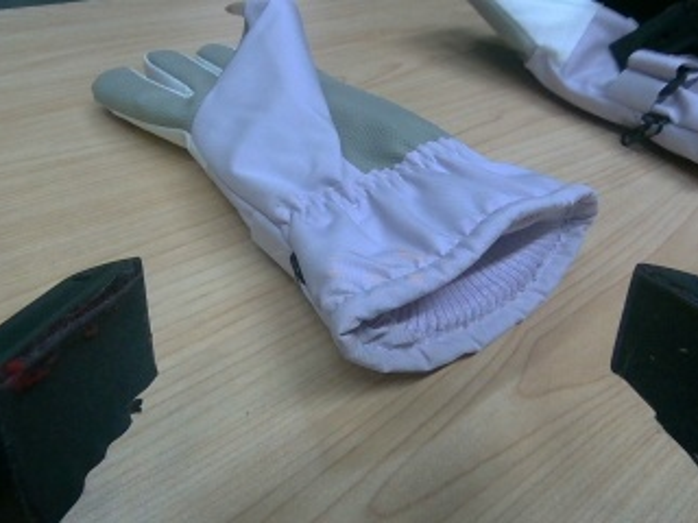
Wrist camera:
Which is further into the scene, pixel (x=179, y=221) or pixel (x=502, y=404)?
pixel (x=179, y=221)
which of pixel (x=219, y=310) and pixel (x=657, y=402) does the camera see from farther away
pixel (x=219, y=310)
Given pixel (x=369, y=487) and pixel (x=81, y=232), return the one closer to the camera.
pixel (x=369, y=487)
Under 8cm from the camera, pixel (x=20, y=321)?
yes
